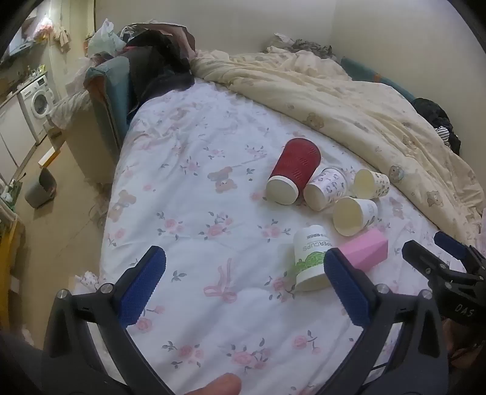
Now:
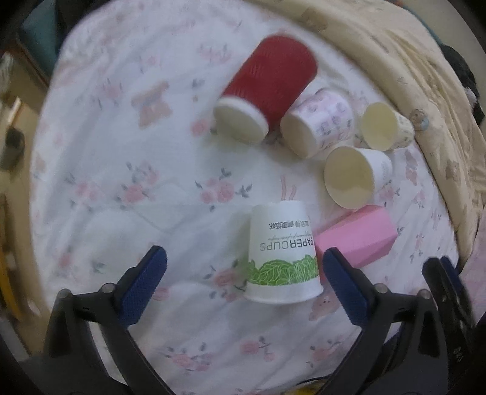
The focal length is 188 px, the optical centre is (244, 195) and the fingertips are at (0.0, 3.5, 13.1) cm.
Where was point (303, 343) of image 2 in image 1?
[342, 336]
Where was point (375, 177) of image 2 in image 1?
[363, 211]
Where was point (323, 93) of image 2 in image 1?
[325, 171]
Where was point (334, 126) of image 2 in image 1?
[334, 187]
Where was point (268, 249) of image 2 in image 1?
[308, 248]
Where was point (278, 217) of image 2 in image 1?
[311, 232]
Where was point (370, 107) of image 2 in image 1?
[357, 174]
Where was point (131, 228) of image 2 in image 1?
[212, 251]
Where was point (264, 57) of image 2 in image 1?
[290, 154]
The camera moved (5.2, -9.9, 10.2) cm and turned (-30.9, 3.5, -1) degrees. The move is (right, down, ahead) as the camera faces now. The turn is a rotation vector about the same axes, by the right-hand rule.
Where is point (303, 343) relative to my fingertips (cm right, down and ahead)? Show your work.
In image 1: (342, 336)
Lens distortion: large, but it has little effect on this depth
Without the rotation = (342, 336) rotated by (30.9, -3.5, 1) degrees = (309, 214)
Disparity in y = 214 - 343 = -129 px
Pixels from centre = 214 - 195 = 19 px
Depth = (focal length · move down - pixels from centre · move ahead) / disparity = (188 · (-9.9) - 19 · 10.2) / (-129) = (-1861.2 - 193.8) / (-129) = -2055 / (-129) = 15.9 cm
Right of the camera ≈ 7.0 cm
Down from the camera ≈ 17.4 cm
Offset = (right, down, depth) - fingertips = (7.0, 17.4, 15.9) - (0.0, 3.5, 13.1) = (7.0, 13.9, 2.8) cm
Between the fingers? no
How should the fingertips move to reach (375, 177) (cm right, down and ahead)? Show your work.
In image 1: (363, 211)
Lens distortion: too large to triangulate
Depth ≈ 15.0 cm
Right of the camera ≈ 12.9 cm
Down from the camera ≈ -1.7 cm
Offset = (right, down, depth) - fingertips = (12.9, -1.7, 15.0) - (0.0, 3.5, 13.1) = (12.9, -5.2, 1.9) cm
Between the fingers? no
